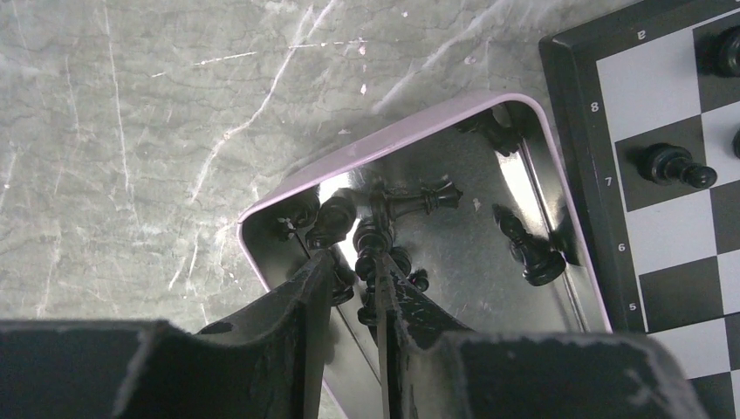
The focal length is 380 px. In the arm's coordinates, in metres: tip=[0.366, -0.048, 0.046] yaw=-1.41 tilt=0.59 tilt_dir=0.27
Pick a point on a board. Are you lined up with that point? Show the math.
Board: pixel (640, 95)
Spot straight below the gripper: (360, 234)
Offset right in the picture ≈ 0.108 m
Offset up in the picture ≈ 0.062 m
Picture right, in the arm's axes = (cos(yaw), sin(yaw)) = (cos(-1.41), sin(-1.41)) = (0.160, -0.987)
Picture up, in the arm's axes = (-sin(yaw), cos(yaw)) = (0.987, 0.160)
Move = offset right × picture right + offset up × picture up = 0.108 × (0.160, -0.987) + 0.062 × (0.987, 0.160) = (0.078, -0.097) m
New position = tip + move = (0.366, -0.048) + (0.078, -0.097) = (0.444, -0.145) m
Distance to move = √(0.078² + (-0.097)²) = 0.124 m
Lined up (within 0.02 m)? 0.124 ≥ 0.02, so no
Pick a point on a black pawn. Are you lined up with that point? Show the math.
Black pawn: pixel (669, 166)
Spot straight below the gripper: (360, 234)
Offset right in the picture ≈ 0.121 m
Offset up in the picture ≈ 0.037 m
Picture right, in the arm's axes = (cos(yaw), sin(yaw)) = (cos(-1.41), sin(-1.41)) = (0.160, -0.987)
Picture up, in the arm's axes = (-sin(yaw), cos(yaw)) = (0.987, 0.160)
Move = offset right × picture right + offset up × picture up = 0.121 × (0.160, -0.987) + 0.037 × (0.987, 0.160) = (0.056, -0.114) m
New position = tip + move = (0.366, -0.048) + (0.056, -0.114) = (0.422, -0.162) m
Distance to move = √(0.056² + (-0.114)²) = 0.127 m
Lined up (within 0.02 m)? 0.127 ≥ 0.02, so no
